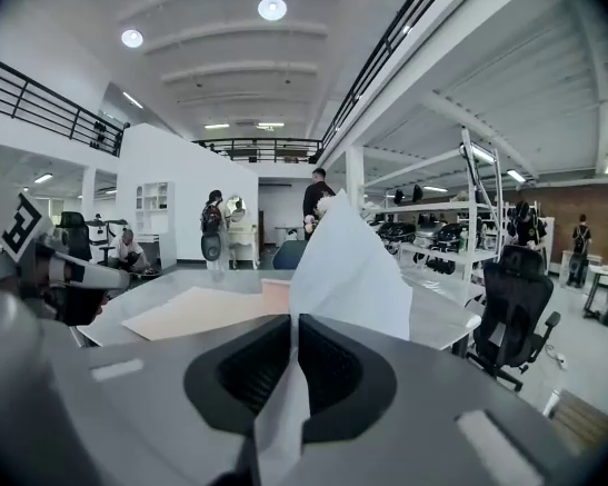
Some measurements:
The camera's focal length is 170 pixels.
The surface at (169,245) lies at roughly 315.2 cm from the camera.
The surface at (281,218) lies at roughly 591.0 cm from the camera.
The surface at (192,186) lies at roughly 325.9 cm from the camera.
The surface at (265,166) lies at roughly 475.6 cm from the camera.
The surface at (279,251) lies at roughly 151.7 cm from the camera.
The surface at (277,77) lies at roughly 421.8 cm from the camera.
